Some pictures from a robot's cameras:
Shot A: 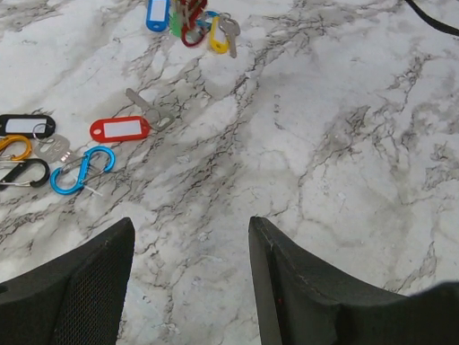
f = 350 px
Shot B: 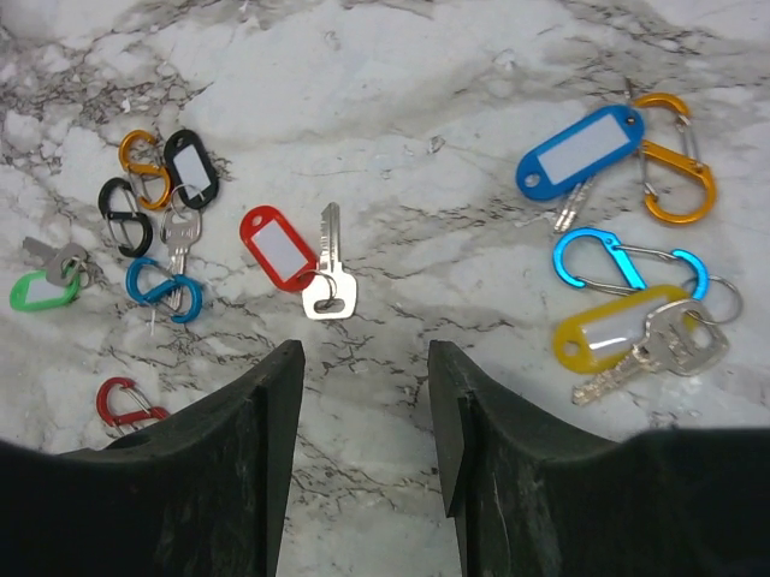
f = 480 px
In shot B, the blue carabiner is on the left.
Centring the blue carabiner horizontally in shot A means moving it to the right.
